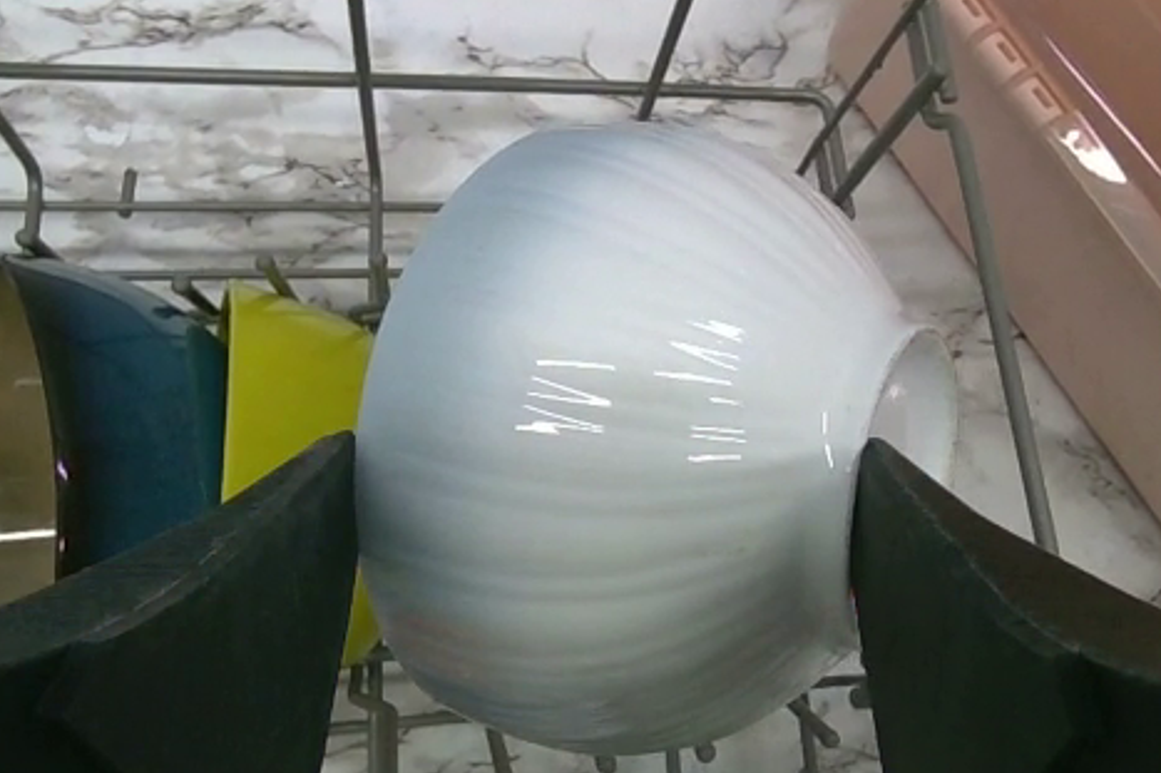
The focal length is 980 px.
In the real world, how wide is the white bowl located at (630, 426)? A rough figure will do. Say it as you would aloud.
three inches
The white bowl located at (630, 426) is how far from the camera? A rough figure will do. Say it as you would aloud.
five inches
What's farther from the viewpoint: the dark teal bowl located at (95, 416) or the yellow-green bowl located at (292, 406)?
the yellow-green bowl
